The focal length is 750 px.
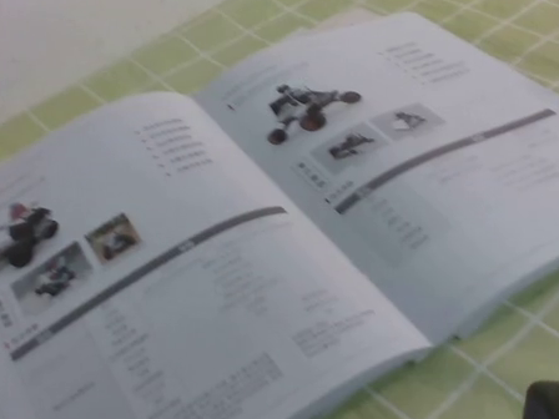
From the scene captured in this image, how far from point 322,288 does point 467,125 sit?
0.179 meters

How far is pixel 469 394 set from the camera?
1.274 ft

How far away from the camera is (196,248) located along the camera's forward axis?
1.451ft

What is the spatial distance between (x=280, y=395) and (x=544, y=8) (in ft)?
1.452

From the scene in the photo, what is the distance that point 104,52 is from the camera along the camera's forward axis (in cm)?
64.1

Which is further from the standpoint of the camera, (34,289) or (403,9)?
(403,9)

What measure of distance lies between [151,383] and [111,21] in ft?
1.150

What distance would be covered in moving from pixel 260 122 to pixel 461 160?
5.66 inches

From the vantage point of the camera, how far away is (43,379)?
41.3cm

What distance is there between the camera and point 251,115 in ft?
1.801

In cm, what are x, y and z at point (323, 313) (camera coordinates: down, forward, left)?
(5.7, 40.5, -2.4)

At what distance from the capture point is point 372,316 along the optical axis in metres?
0.406

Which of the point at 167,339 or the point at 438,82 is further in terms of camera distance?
the point at 438,82

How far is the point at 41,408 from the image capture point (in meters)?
0.402

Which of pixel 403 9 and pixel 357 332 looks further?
pixel 403 9

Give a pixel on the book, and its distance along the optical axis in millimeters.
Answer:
(260, 238), 445 millimeters

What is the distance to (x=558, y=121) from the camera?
52.4cm

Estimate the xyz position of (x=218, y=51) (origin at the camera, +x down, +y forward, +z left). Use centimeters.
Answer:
(-13.4, 65.0, 5.1)
